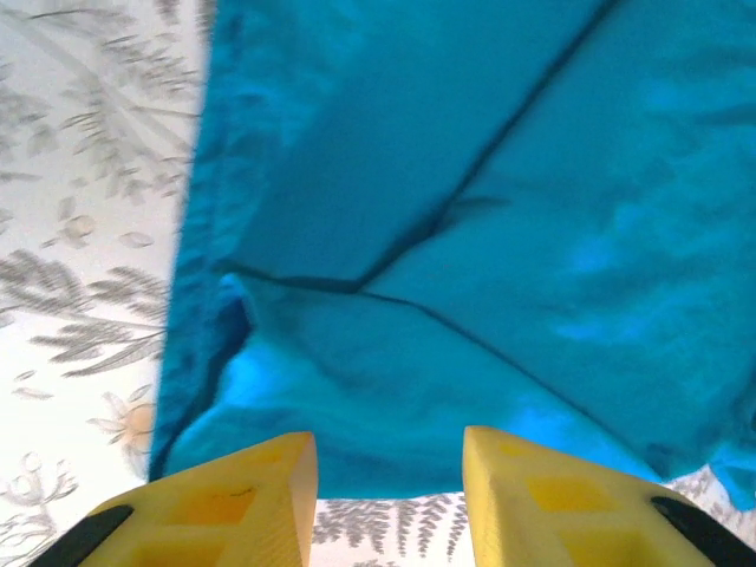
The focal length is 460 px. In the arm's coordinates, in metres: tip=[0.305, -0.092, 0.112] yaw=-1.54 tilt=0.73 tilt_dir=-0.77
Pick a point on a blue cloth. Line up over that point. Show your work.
Blue cloth: pixel (466, 217)
Spot straight below the gripper: (270, 391)
Error right in the picture ≈ 0.101 m
Error up in the picture ≈ 0.070 m
Picture right, in the arm's axes = (cos(yaw), sin(yaw)) = (cos(-1.54), sin(-1.54)) = (0.031, -1.000)
Picture up, in the arm's axes = (-sin(yaw), cos(yaw)) = (1.000, 0.031)
Move = error right * picture right + error up * picture up = 0.101 * (0.031, -1.000) + 0.070 * (1.000, 0.031) = (0.073, -0.099) m
Goal = tip + move = (0.305, -0.092) + (0.073, -0.099) = (0.378, -0.191) m
Length of the move = sqrt(0.073^2 + (-0.099)^2) = 0.123 m
Lined up already (within 0.02 m)? 0.123 >= 0.02, so no
